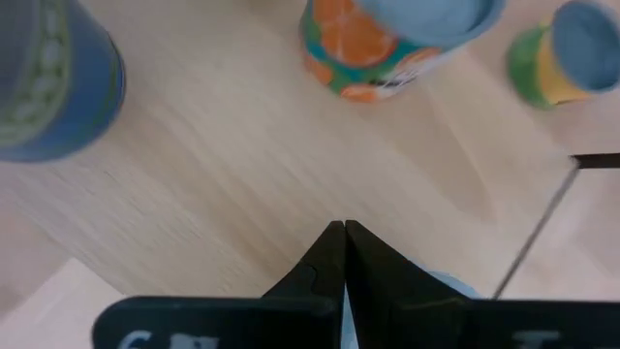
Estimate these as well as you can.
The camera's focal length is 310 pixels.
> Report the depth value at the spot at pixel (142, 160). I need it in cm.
13.6
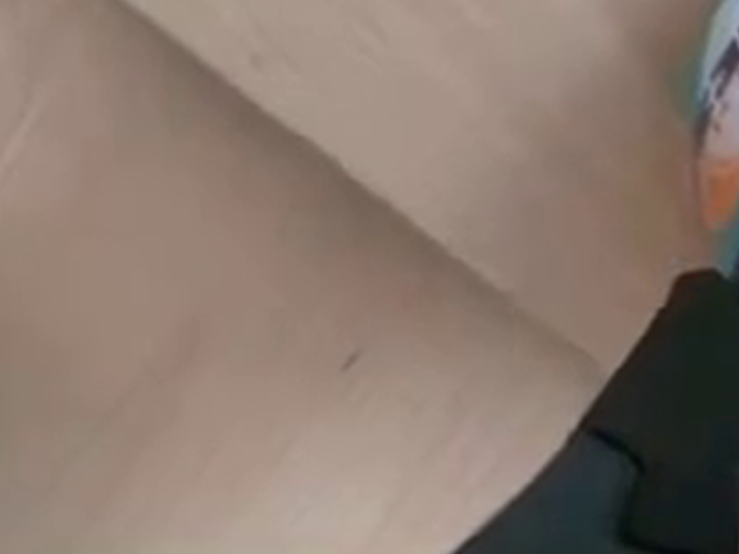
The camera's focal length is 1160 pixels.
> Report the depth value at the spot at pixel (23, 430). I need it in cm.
19.7
